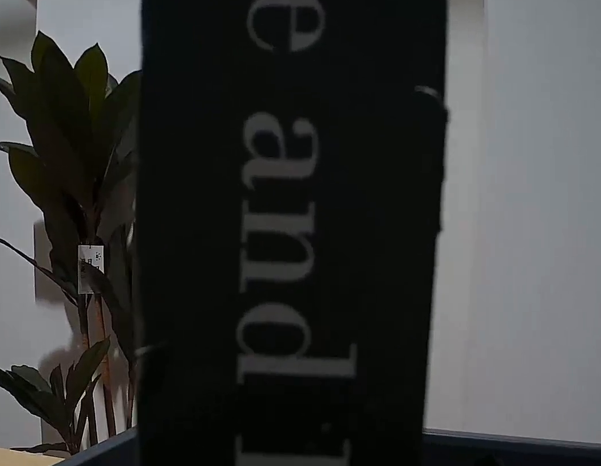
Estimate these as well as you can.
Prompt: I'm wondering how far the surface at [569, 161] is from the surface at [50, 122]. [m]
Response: Roughly 1.196 meters.

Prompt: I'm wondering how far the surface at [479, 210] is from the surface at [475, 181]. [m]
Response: Roughly 0.207 meters.

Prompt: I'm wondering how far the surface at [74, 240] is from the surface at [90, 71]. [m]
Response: Roughly 0.402 meters.

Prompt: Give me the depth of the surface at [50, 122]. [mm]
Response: About 1310 millimeters from the camera.

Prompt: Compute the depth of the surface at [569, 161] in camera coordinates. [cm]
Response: Approximately 129.9 centimeters.

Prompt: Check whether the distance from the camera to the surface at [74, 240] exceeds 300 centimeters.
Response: No.

